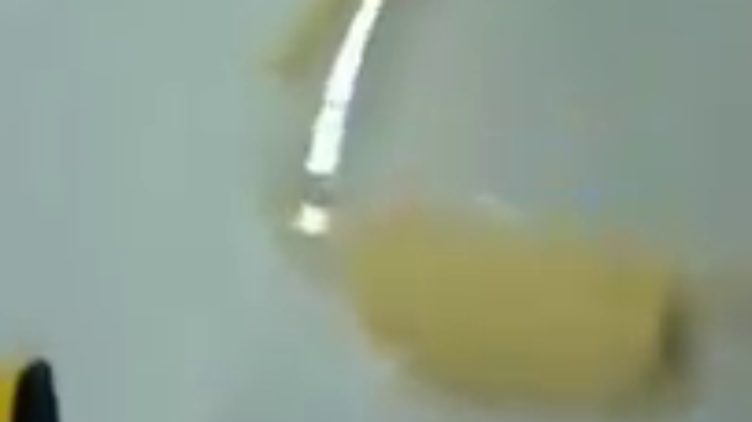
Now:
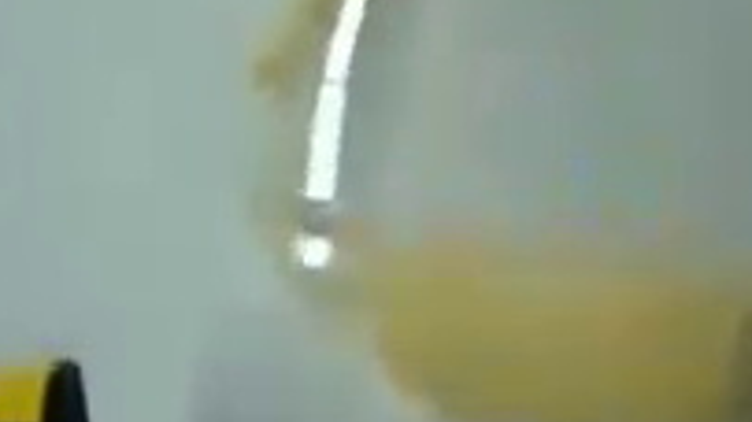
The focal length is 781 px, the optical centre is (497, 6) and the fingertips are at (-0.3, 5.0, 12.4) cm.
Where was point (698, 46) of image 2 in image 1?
[660, 71]
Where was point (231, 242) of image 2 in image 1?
[237, 215]
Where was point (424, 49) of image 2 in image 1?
[422, 56]
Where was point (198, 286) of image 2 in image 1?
[197, 266]
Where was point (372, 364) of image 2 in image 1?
[359, 330]
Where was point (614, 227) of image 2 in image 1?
[572, 215]
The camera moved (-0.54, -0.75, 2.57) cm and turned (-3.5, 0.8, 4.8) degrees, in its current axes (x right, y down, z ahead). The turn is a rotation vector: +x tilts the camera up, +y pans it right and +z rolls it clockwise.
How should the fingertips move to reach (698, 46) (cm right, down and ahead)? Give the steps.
Match in image 1: (660, 71)
Lens distortion: small
Without the rotation = (660, 71) rotated by (3.5, -0.8, -4.8) degrees = (651, 10)
Parallax in x = 651 - 698 = -47 px
Pixels from centre = 651 - 497 = 154 px
Depth = (focal length × move right - pixels from centre × move ahead) / parallax = (781 × (-0.54) - 154 × 2.57) / (-47) = (-421.74 - 395.78) / (-47) = -817.52 / (-47) = 17.4 cm
Right of the camera = (x - centre x) × depth / focal length = (698 - 497) × 17.4 / 781 = 4.5 cm
Down from the camera = (y - centre y) × depth / focal length = (46 - 6) × 17.4 / 781 = 0.9 cm
From the fingertips = (right, down, depth) - fingertips = (4.5, 0.9, 17.4) - (-0.3, 5.0, 12.4) = (4.8, -4.1, 5.0) cm
Would closing now pinch that exact spot? no
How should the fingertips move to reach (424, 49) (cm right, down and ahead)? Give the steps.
Match in image 1: (422, 56)
Lens distortion: small
Without the rotation = (422, 56) rotated by (3.5, -0.8, -4.8) degrees = (414, 15)
Parallax in y = 15 - 49 = -34 px
Pixels from centre = 15 - 6 = 9 px
Depth = (focal length × move down - pixels from centre × move ahead) / parallax = (781 × (-0.75) - 9 × 2.57) / (-34) = (-585.75 - 23.13) / (-34) = -608.88 / (-34) = 17.9 cm
Right of the camera = (x - centre x) × depth / focal length = (424 - 497) × 17.9 / 781 = -1.7 cm
Down from the camera = (y - centre y) × depth / focal length = (49 - 6) × 17.9 / 781 = 1.0 cm
From the fingertips = (right, down, depth) - fingertips = (-1.7, 1.0, 17.9) - (-0.3, 5.0, 12.4) = (-1.4, -4.0, 5.5) cm
Would closing now pinch that exact spot? no
